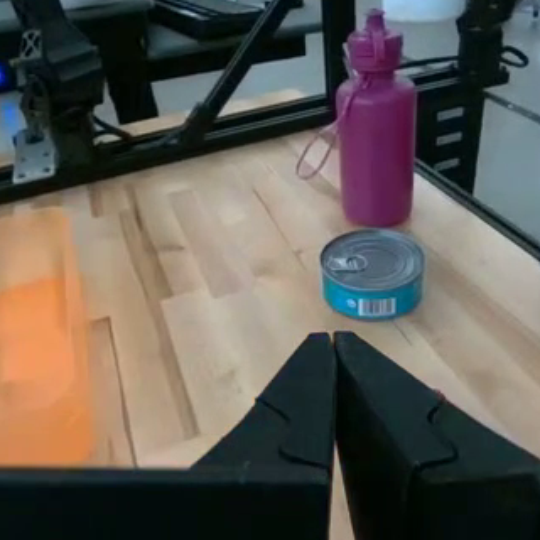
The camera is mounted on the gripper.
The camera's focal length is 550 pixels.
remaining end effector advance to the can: 33 cm
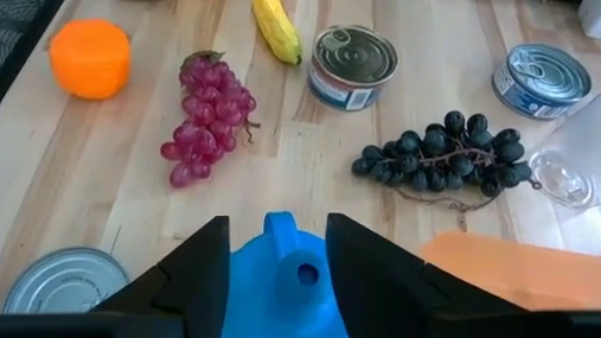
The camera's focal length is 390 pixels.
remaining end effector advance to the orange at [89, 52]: 26 cm
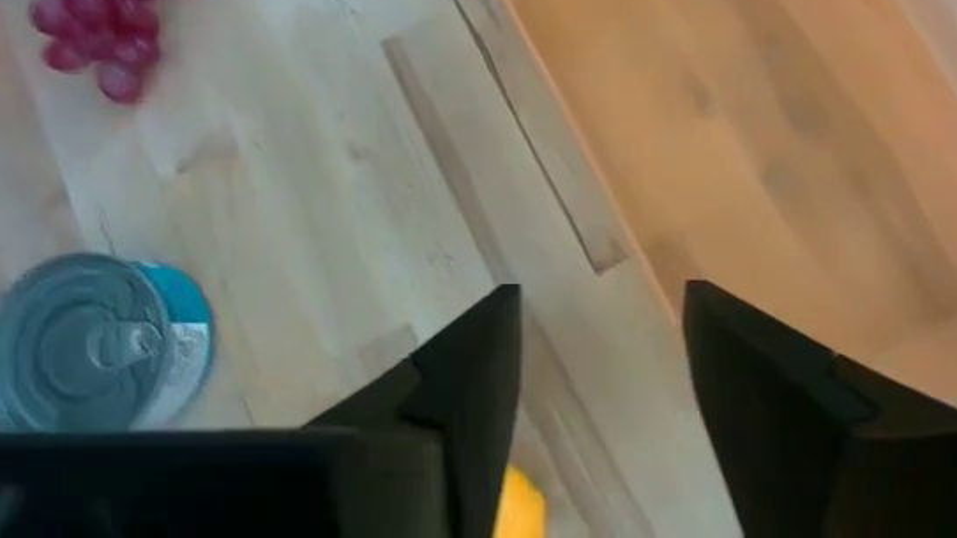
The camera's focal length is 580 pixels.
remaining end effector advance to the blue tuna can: 12 cm
